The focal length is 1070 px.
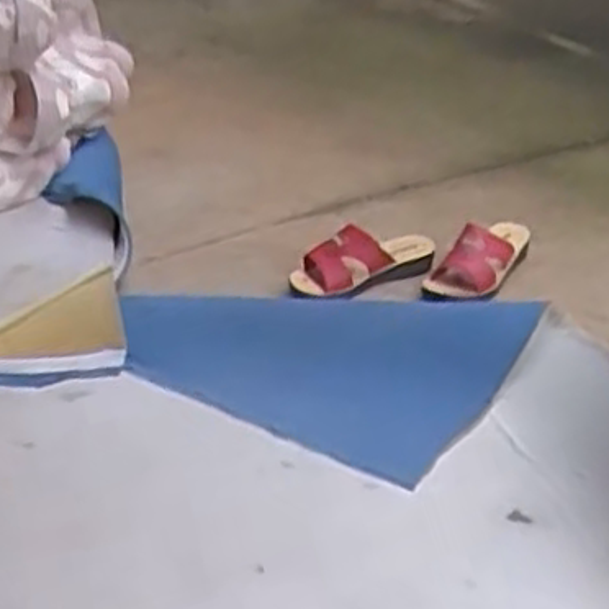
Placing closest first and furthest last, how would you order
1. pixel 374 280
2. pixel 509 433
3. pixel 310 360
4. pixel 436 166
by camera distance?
pixel 509 433 < pixel 310 360 < pixel 374 280 < pixel 436 166

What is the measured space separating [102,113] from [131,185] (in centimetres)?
14.2

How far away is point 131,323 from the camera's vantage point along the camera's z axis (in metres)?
1.407

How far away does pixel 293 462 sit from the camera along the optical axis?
1.182 metres

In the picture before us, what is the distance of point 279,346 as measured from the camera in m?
1.359

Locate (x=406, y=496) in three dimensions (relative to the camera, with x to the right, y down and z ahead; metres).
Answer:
(0.108, 0.203, 1.135)

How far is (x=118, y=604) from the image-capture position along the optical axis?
1028mm

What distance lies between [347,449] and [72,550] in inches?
13.72

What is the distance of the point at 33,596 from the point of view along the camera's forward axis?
3.420ft

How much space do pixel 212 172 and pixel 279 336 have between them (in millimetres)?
481

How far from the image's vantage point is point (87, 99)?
67.94 inches

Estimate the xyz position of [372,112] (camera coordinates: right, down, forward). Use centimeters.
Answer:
(12.0, -34.0, 187.5)

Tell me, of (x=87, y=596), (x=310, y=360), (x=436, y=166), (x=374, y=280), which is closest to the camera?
(x=87, y=596)

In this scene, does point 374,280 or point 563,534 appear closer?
point 563,534

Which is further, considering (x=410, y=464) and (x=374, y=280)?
(x=374, y=280)

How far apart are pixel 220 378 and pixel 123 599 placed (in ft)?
1.253

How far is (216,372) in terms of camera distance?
4.472 ft

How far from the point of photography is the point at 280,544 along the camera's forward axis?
108.0cm

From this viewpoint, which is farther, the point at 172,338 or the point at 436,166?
the point at 436,166

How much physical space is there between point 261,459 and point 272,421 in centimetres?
13.8

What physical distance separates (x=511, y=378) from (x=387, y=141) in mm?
646

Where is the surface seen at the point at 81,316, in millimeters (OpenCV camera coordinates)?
(-296, 16, 1420)

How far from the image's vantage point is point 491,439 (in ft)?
3.876
